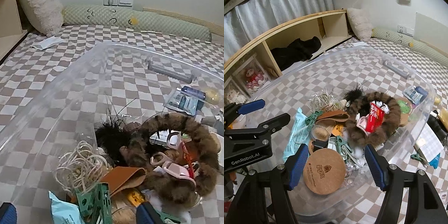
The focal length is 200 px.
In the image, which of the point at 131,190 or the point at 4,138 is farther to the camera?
the point at 131,190

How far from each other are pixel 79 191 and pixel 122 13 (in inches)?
40.89

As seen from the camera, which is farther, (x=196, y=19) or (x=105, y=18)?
(x=196, y=19)

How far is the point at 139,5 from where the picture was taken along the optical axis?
1.077 meters

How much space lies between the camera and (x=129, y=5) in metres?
1.078

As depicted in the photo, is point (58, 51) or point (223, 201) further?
point (58, 51)

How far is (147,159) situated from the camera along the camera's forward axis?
286 mm

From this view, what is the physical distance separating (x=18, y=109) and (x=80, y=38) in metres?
0.534

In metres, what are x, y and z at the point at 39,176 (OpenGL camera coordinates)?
(-0.077, -0.068, -0.190)

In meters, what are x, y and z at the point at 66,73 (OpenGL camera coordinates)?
(-0.054, 0.049, -0.237)

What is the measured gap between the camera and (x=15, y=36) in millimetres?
810

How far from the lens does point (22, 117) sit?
16.2cm

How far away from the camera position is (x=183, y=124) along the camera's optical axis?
314mm

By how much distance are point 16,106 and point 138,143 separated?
334 millimetres

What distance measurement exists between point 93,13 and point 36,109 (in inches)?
38.88

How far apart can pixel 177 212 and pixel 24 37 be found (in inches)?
37.12

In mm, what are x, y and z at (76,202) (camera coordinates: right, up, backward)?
(-41, -110, -218)

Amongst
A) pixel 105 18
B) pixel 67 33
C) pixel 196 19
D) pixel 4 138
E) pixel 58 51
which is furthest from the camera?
pixel 196 19

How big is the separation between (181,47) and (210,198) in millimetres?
791

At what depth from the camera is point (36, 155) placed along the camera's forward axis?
18.0 centimetres

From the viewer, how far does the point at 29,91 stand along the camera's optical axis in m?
0.515

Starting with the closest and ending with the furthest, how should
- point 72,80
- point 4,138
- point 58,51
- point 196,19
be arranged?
point 4,138 → point 72,80 → point 58,51 → point 196,19

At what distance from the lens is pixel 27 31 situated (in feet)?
2.850
